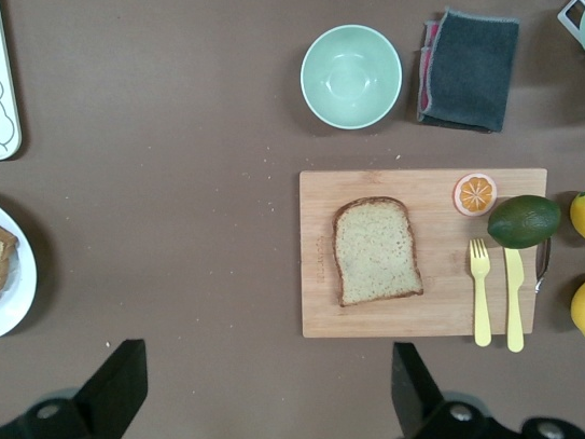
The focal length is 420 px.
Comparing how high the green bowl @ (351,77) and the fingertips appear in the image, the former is higher.
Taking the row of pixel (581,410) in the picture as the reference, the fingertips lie above it.
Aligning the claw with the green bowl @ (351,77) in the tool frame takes 8 centimetres to the right and 17 centimetres up.
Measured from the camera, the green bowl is 53 centimetres away.
